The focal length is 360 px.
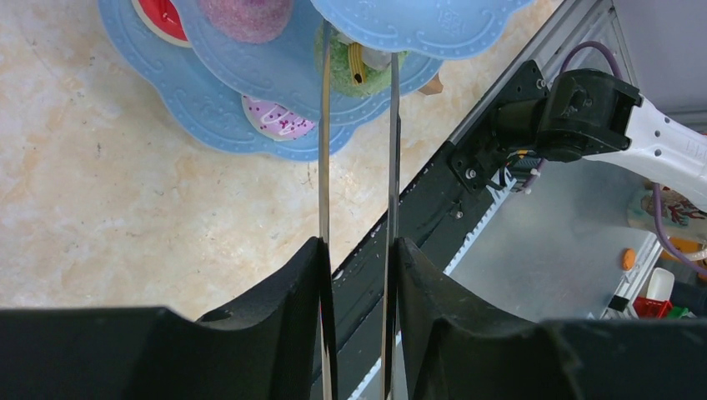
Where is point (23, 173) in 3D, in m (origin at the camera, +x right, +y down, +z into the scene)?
(-0.236, -0.018, 0.250)

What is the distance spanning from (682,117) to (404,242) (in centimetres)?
74.6

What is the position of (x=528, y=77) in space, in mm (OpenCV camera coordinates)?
(226, -165, 481)

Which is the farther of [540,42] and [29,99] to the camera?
[540,42]

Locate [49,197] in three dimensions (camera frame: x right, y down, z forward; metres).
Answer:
(-0.225, -0.002, 0.259)

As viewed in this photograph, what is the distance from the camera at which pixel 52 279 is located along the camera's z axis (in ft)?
0.87

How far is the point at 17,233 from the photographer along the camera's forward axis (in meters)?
0.25

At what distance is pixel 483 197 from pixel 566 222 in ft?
0.69

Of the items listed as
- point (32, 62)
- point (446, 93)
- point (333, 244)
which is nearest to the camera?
point (32, 62)

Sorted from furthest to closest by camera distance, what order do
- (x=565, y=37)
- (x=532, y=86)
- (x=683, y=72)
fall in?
1. (x=683, y=72)
2. (x=565, y=37)
3. (x=532, y=86)

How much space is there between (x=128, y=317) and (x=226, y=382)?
0.065 ft

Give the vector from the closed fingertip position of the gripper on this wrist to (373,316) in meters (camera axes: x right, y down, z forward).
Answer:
(0.017, 0.114, 0.265)

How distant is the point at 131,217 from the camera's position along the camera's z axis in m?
0.29

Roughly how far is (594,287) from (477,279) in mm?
320

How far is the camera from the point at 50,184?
10.17 inches

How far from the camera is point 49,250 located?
0.26 m

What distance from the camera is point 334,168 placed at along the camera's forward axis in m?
0.37

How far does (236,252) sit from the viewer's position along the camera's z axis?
332 mm

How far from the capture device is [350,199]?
0.39 metres

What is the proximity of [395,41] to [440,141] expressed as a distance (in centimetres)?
30.3

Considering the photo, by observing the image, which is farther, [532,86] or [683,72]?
[683,72]

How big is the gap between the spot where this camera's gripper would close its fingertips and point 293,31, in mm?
154

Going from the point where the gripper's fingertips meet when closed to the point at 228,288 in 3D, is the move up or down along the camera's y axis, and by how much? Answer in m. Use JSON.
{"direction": "down", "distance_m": 0.063}

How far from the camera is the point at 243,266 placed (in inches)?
13.27

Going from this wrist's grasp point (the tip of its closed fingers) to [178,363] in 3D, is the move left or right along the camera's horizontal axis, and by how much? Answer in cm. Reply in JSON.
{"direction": "left", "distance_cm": 1.8}

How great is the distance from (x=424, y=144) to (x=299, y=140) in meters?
0.16
